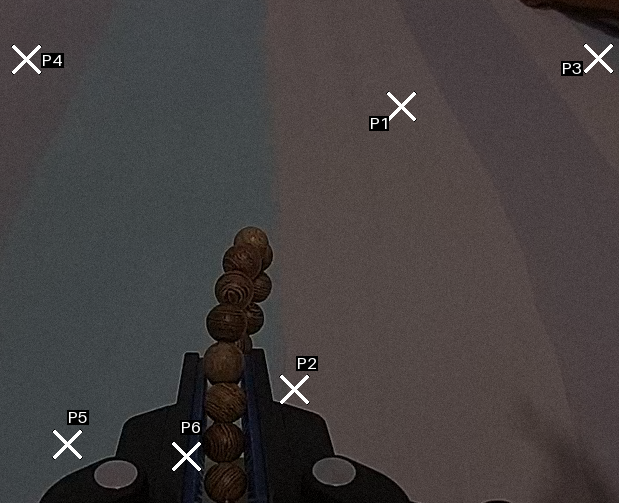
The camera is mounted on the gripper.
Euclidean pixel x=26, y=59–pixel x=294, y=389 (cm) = 34.1
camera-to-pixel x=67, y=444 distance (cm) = 19.5
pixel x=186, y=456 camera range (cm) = 8.0
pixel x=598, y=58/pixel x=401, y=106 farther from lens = pixel x=598, y=58
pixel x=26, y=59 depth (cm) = 37.3
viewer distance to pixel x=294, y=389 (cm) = 23.1
